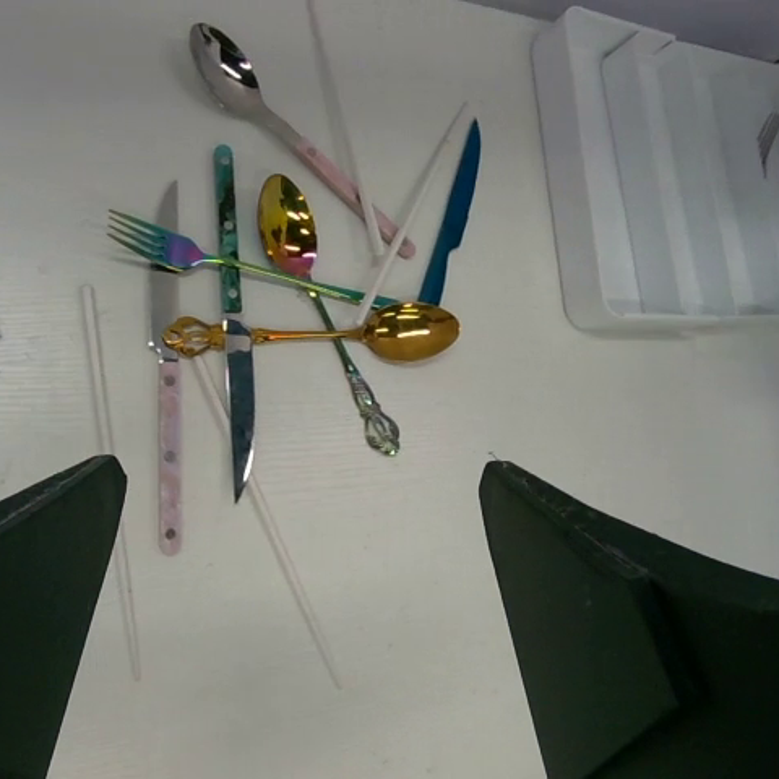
Within the frame, could more equal-width items be lined up side by side to the left of the teal-handled knife at 239,390 than to its right?
Answer:
No
From the camera's view, can you rule out the blue knife at 455,202 being to the left of the pink-handled silver spoon at 239,90?
Answer:
Yes
To place a cup beside the blue knife at 455,202 on the side away from the pink-handled knife at 166,438, should it go left or right of the blue knife at 455,202 in the image?
Answer:
Right
